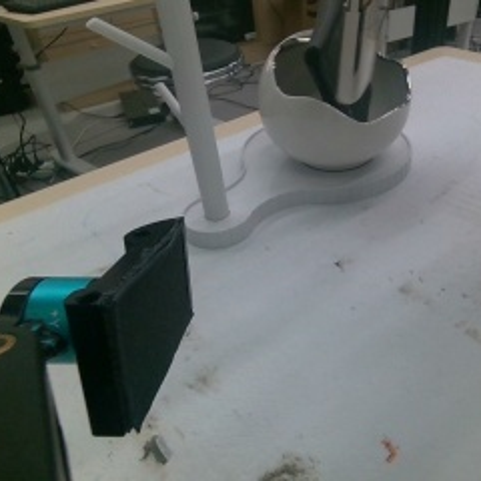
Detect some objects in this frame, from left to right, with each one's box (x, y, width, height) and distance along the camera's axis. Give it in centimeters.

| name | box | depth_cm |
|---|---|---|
| white mug tree stand | [86, 0, 325, 249] | 39.5 |
| round black stool | [128, 38, 115, 52] | 119.1 |
| black office chair | [130, 0, 115, 92] | 291.6 |
| white silver bowl | [259, 34, 152, 136] | 35.1 |

